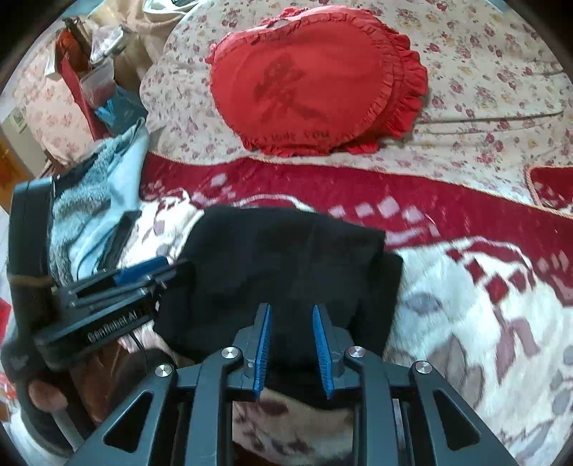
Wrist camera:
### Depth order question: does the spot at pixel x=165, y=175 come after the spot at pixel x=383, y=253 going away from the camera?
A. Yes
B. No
A

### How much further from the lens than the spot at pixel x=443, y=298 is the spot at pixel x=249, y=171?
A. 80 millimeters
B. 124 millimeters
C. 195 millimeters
C

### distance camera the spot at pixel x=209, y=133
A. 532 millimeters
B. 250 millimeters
A

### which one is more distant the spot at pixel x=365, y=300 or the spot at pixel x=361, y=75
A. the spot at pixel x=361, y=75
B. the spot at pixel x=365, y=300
A

